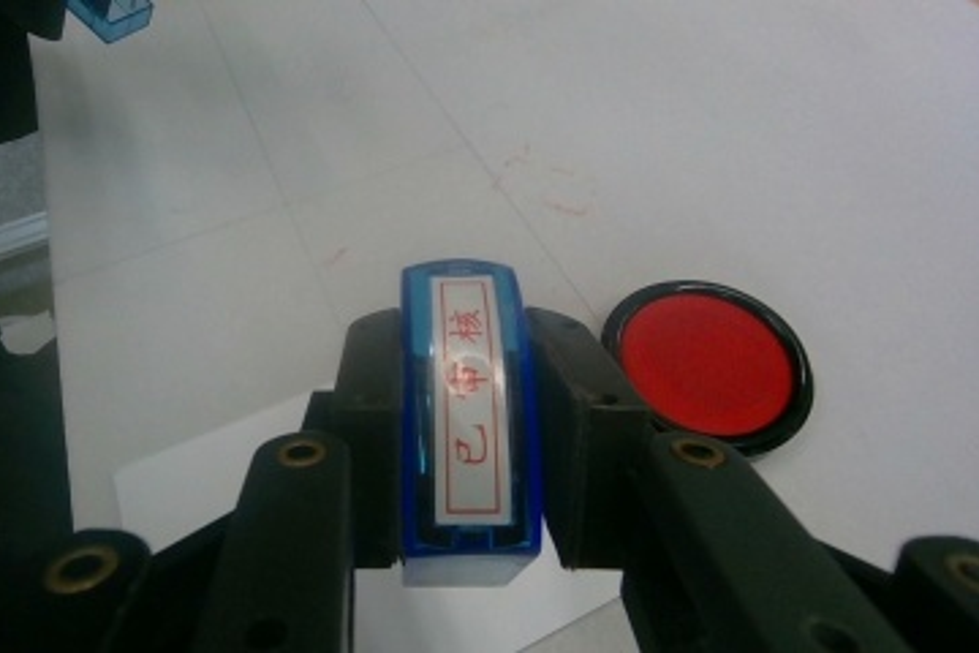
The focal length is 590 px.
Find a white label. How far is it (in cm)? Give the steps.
Pixel: (471, 428)
Opposite edges: (466, 279), (474, 524)
Apparent span = √((474 − 466)² + (524 − 279)²) = 245 px
True span ≈ 3.8 cm
Distance = focal length × true span ÷ apparent span = 590 × 3.8 ÷ 245 = 9.2 cm
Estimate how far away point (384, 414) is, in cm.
7.6
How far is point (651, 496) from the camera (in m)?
0.07
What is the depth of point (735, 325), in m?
0.21
